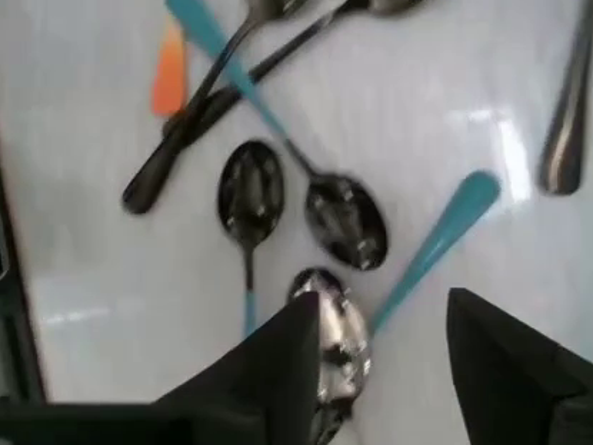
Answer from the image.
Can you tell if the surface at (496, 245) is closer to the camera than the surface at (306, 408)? No.
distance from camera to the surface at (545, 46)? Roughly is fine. Around 21 cm.
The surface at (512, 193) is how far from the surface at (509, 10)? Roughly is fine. Around 9 cm.
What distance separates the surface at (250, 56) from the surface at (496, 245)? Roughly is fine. Around 15 cm.
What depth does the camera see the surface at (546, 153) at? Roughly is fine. Around 21 cm.
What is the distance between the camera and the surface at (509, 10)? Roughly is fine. Around 22 cm.
